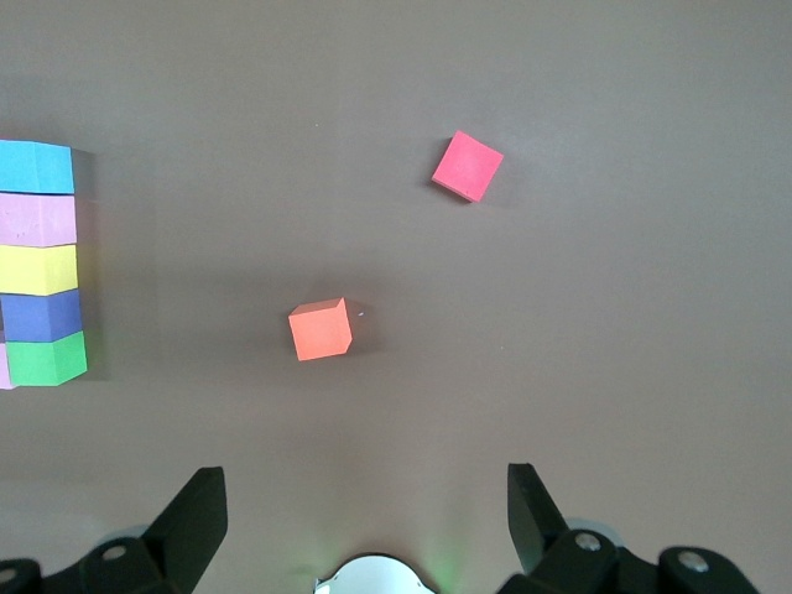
1. fingertips—the orange cube at (322, 329) distance? (Unit: mm)
Close to 435 mm.
2. fingertips—the loose red cube at (469, 166) distance? (Unit: mm)
Close to 449 mm.
